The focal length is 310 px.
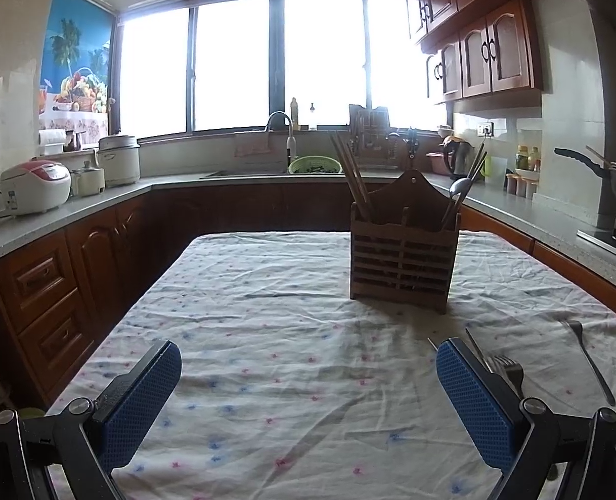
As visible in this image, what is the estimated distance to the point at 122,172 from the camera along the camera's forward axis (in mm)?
1521

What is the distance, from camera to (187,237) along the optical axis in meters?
1.606

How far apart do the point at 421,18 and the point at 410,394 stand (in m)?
2.094

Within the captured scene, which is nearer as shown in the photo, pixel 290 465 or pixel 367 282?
pixel 290 465

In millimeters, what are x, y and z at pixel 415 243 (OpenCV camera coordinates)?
(139, -8, 388)

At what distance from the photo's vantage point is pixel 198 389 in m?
0.266

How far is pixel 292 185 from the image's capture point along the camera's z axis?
1.524 meters

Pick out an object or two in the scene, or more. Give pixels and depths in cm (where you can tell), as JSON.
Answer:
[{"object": "sink", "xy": [243, 173]}, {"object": "wooden utensil holder", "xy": [403, 254], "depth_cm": 39.9}]

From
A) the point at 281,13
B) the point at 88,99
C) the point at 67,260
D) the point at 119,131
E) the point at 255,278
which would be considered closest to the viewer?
the point at 255,278

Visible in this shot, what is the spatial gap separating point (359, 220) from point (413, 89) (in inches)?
83.20

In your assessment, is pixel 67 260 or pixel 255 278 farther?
pixel 67 260

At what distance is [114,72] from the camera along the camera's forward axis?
1855 millimetres

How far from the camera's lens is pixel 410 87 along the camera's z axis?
203.2 cm

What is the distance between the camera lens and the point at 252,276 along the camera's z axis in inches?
20.33

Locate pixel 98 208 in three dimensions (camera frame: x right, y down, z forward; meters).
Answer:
(-0.845, -0.169, 1.053)

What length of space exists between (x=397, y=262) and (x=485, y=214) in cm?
70.8

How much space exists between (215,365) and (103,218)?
3.697 ft

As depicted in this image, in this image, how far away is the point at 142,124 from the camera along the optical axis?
82.06 inches
